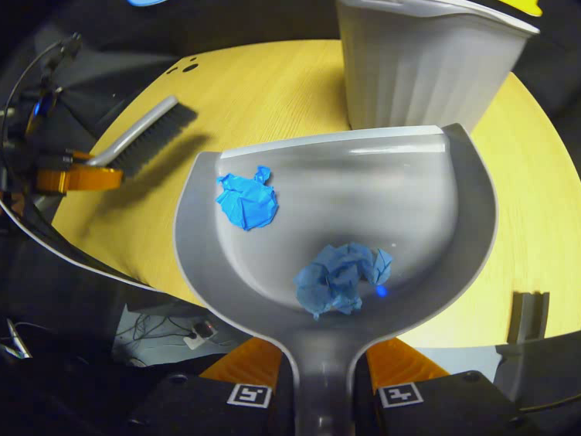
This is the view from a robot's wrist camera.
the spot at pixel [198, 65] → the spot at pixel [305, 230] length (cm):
49
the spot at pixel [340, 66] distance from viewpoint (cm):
30
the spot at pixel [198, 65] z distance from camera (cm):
40
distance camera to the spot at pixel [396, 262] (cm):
14
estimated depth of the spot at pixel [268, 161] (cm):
18
